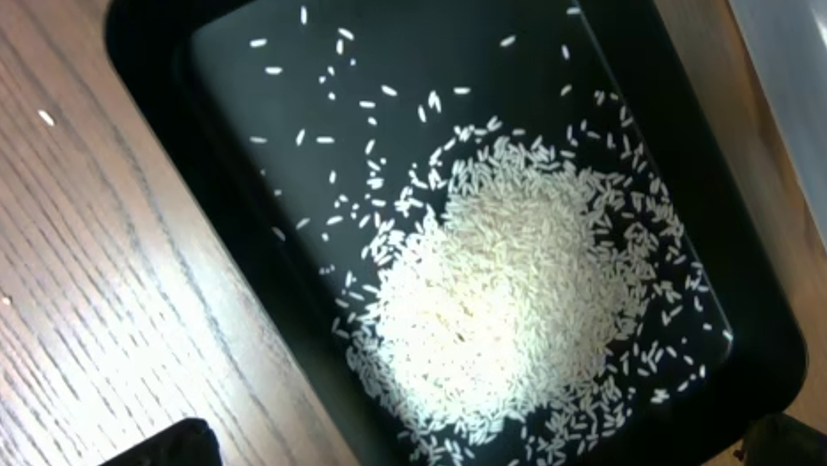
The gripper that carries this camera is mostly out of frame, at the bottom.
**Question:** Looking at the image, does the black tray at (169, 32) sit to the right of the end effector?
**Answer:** no

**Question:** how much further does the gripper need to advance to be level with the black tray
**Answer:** 0.160m

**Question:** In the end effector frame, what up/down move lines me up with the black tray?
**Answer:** 0.049m up

